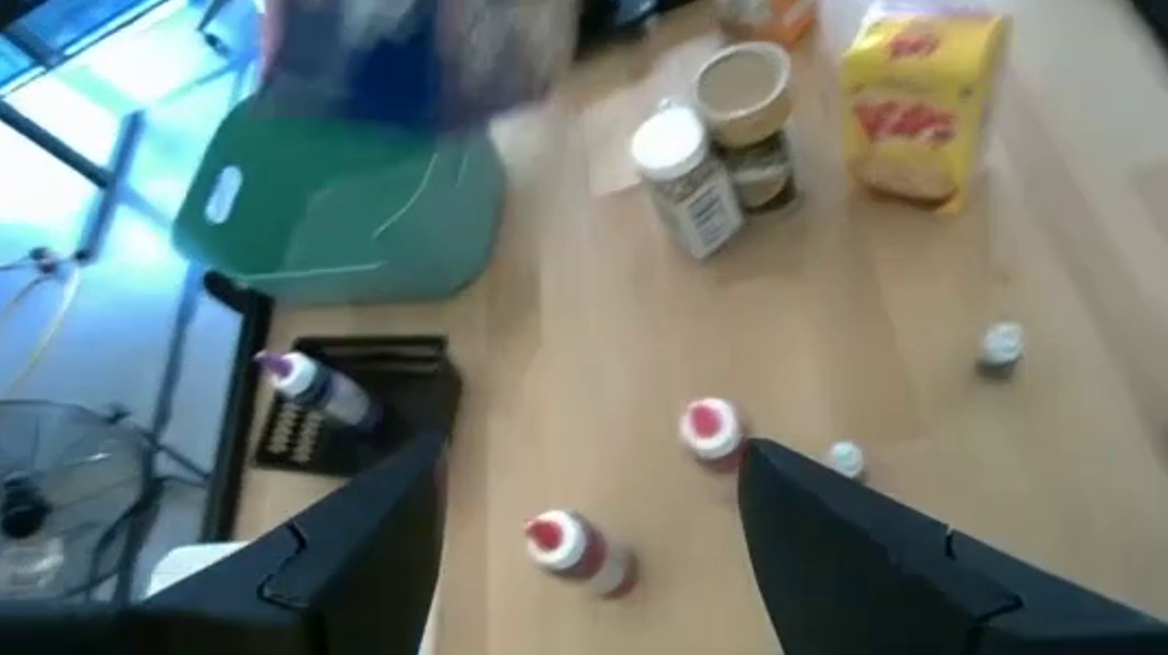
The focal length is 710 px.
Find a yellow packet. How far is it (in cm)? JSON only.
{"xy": [921, 60], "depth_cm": 36.5}
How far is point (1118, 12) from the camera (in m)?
0.46
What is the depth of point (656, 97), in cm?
60.8
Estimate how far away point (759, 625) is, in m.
0.39
